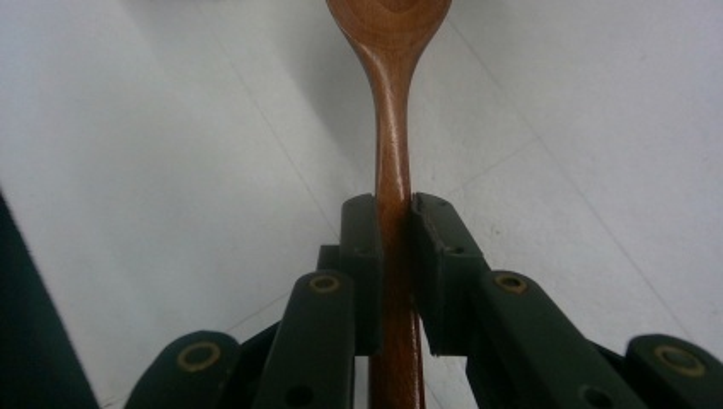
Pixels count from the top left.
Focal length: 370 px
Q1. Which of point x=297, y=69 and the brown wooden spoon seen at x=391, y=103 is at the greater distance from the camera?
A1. Point x=297, y=69.

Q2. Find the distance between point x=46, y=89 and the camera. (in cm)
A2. 16.2 centimeters.

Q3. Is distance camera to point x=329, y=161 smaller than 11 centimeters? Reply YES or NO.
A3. NO.

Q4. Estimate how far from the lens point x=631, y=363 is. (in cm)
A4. 5.7 centimeters.

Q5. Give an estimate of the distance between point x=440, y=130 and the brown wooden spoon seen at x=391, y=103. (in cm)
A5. 6.0 centimeters.

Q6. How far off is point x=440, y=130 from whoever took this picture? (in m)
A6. 0.156 meters.

